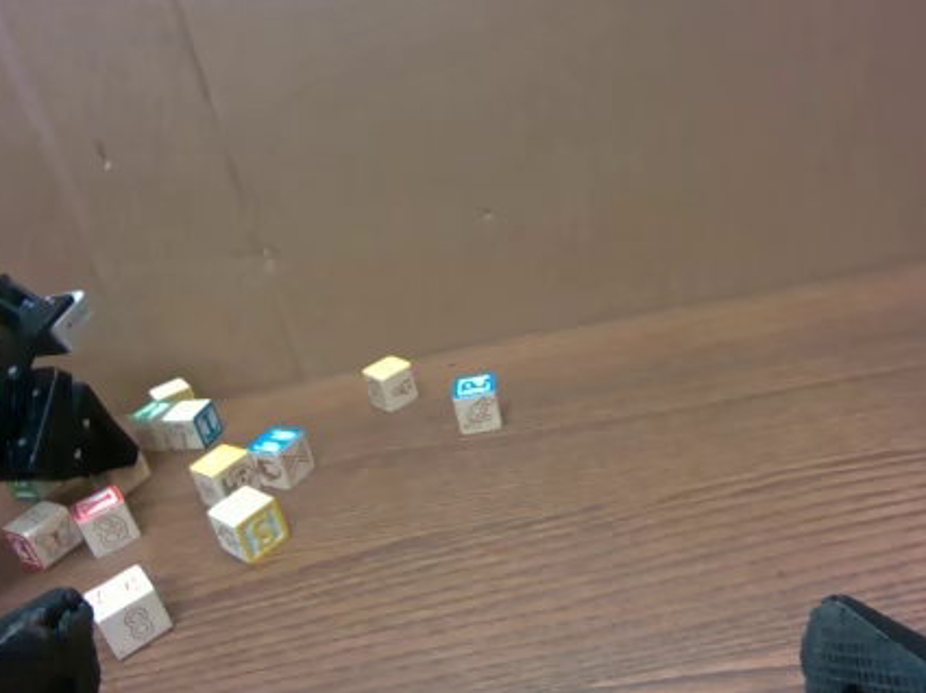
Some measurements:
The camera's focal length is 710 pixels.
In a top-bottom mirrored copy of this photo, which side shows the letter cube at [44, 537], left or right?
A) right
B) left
B) left
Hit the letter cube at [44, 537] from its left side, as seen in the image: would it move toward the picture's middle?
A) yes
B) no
A) yes
